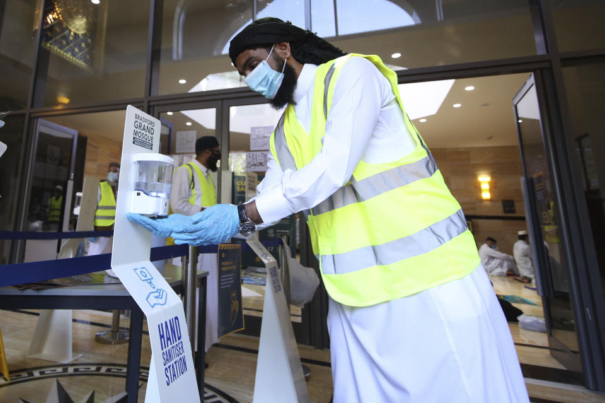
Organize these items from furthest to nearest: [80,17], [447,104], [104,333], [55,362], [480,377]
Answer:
[447,104] → [80,17] → [104,333] → [55,362] → [480,377]

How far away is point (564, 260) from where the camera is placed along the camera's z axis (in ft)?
7.00

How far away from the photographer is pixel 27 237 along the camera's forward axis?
1.66 meters

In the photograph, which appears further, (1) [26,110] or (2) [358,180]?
(1) [26,110]

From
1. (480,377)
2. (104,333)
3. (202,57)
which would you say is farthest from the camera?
(202,57)

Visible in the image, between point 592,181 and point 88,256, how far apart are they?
9.78 ft

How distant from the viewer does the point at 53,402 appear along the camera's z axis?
5.18 ft

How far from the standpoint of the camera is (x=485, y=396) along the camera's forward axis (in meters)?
0.67

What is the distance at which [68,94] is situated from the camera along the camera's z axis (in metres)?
3.68

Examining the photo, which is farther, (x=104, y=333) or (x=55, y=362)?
(x=104, y=333)

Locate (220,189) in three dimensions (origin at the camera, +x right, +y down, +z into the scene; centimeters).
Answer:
(-81, -12, 293)

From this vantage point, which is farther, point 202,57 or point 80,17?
point 80,17

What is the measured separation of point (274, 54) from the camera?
1054mm

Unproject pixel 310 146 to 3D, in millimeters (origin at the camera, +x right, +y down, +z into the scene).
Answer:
(24, -170, 908)

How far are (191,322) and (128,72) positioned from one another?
346cm

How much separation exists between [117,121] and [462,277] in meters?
8.21

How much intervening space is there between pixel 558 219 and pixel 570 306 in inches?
24.7

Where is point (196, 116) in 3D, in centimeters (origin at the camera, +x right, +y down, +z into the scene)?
(-110, -88, 305)

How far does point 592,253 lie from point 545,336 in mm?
1311

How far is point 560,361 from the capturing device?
2254 millimetres

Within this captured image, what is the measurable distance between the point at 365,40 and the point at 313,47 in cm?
208

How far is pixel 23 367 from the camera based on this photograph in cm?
199

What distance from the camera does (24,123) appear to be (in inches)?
141
